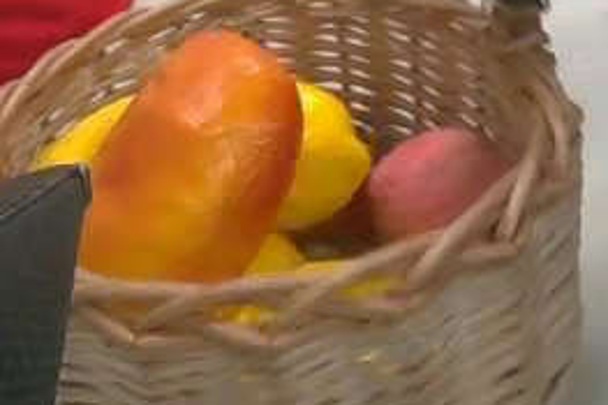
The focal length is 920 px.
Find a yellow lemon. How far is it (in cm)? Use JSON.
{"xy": [334, 163], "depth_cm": 32.0}
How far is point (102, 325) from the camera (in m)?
0.215
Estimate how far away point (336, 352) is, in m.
0.212
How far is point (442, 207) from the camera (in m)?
0.297
